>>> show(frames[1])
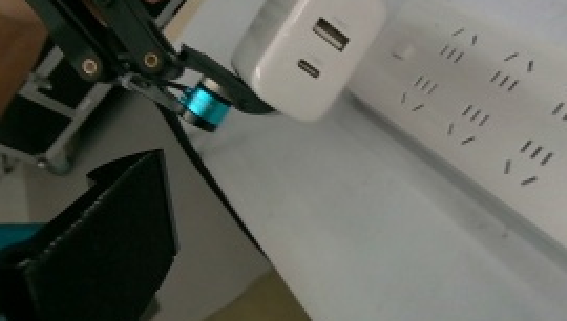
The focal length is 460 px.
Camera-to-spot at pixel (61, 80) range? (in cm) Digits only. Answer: 225.0
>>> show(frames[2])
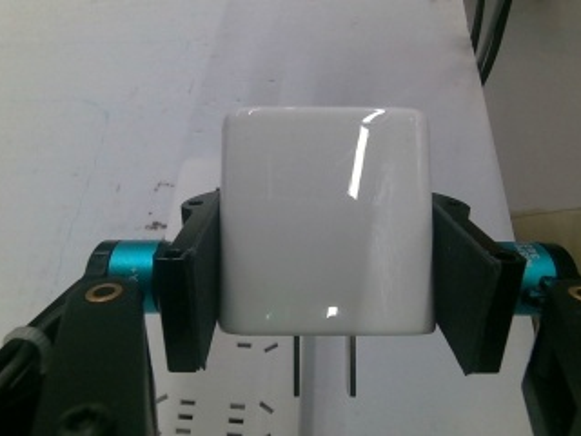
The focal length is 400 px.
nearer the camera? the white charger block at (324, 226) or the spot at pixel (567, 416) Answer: spot at pixel (567, 416)
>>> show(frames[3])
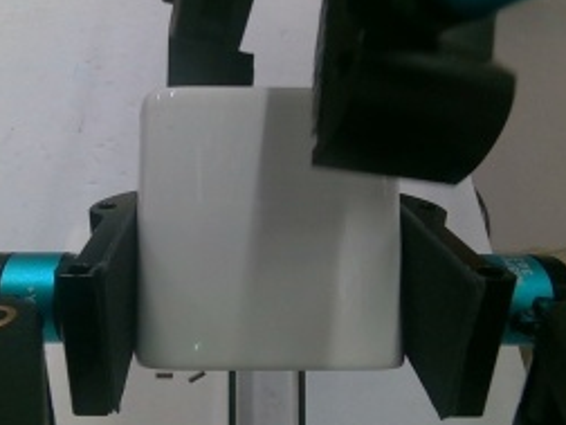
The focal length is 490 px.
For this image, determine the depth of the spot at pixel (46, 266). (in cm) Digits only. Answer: 8.1
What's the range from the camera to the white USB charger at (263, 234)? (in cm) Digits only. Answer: 9.3
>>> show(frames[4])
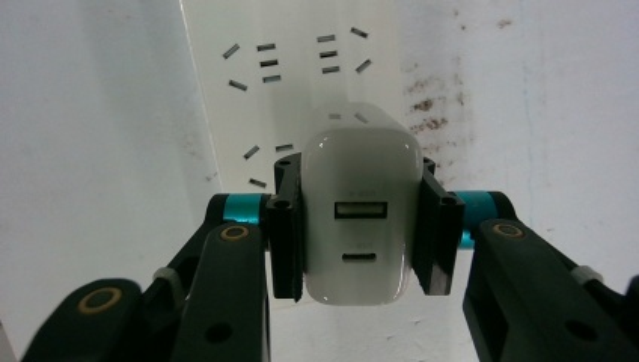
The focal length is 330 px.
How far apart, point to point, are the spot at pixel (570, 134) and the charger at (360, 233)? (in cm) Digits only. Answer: 17.0
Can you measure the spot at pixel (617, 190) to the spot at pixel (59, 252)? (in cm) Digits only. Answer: 31.7
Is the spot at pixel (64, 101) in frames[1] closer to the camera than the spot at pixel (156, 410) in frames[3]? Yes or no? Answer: No
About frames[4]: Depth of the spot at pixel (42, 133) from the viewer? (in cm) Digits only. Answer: 15.6
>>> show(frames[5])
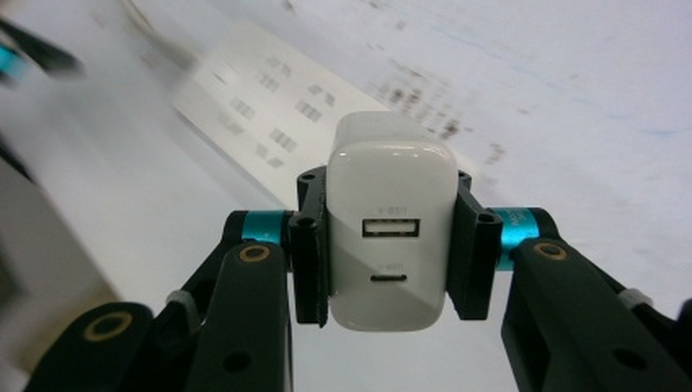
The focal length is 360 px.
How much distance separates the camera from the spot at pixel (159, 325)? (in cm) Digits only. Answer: 6.1
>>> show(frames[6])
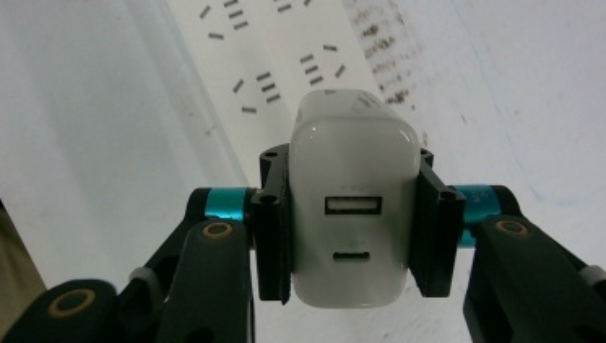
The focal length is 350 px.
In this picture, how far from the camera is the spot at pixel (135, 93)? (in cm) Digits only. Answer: 20.7
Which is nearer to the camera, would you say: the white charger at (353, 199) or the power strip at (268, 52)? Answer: white charger
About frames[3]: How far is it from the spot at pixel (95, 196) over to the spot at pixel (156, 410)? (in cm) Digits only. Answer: 13.9
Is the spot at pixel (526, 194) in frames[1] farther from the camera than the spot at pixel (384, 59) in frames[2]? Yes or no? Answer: No
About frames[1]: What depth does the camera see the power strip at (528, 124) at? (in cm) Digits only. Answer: 22.5
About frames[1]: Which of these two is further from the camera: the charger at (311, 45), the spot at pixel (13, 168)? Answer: spot at pixel (13, 168)
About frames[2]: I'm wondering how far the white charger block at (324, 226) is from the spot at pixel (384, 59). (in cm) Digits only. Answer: 28.5
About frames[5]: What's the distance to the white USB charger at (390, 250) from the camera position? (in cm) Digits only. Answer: 9.2
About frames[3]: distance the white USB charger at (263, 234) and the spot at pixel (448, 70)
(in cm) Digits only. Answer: 4.1
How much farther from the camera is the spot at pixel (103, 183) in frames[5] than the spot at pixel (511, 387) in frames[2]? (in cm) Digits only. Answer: 7.6
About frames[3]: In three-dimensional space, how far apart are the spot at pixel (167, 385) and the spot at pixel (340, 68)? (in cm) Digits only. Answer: 16.6
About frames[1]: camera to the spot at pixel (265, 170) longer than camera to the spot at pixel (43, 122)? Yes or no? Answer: No
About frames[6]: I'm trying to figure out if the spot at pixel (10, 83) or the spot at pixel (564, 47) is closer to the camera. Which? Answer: spot at pixel (10, 83)
